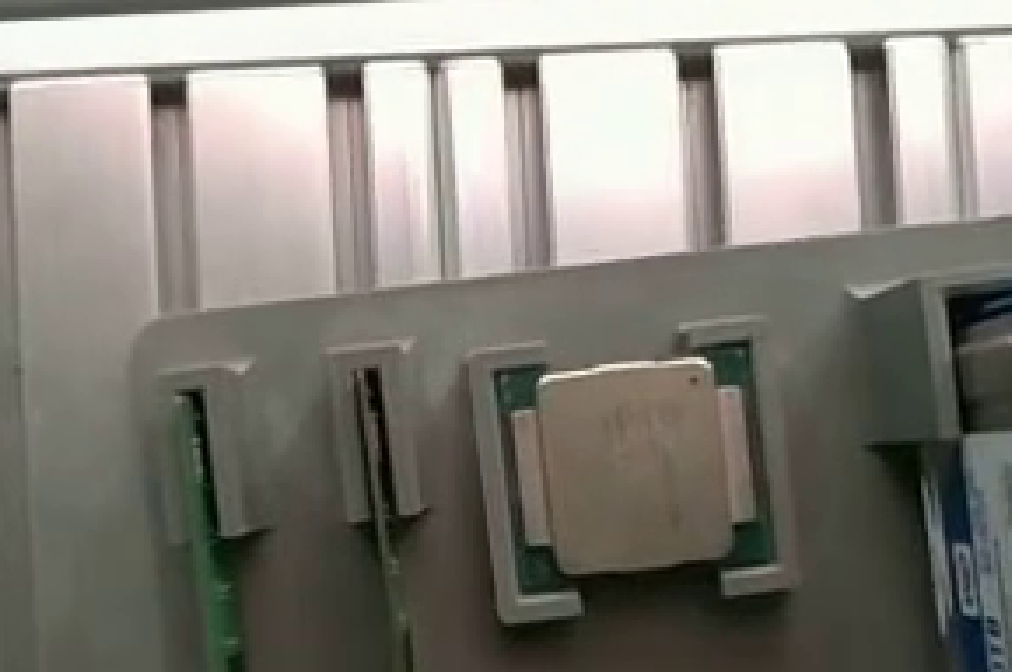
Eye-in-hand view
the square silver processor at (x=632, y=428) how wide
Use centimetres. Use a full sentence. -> A grasp on the square silver processor at (x=632, y=428) requires a jaw opening of about 3.8 centimetres.
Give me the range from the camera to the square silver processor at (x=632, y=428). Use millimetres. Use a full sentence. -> The square silver processor at (x=632, y=428) appears at a camera distance of 289 millimetres.
